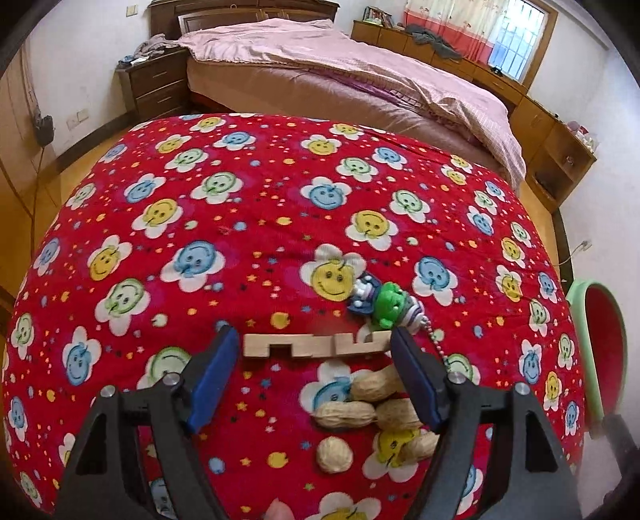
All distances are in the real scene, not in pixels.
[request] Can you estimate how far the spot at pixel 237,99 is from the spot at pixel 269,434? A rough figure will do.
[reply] Around 1.36 m.
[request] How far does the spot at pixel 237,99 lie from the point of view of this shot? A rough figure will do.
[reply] It's roughly 1.01 m from the lens.
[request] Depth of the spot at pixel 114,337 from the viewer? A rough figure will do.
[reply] 0.10 m from the camera.
